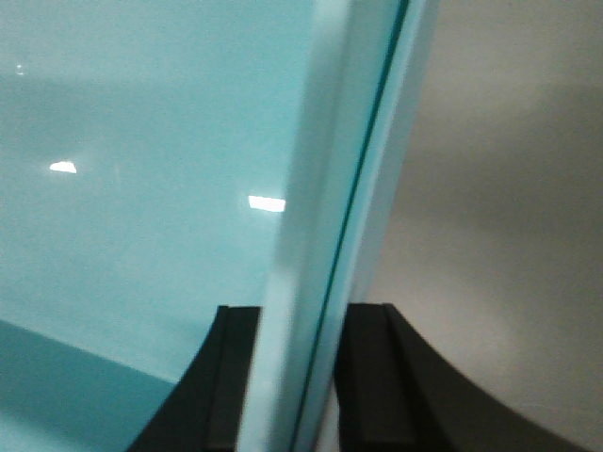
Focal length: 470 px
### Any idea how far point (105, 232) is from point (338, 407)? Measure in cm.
about 13.9 cm

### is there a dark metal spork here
no

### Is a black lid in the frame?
no

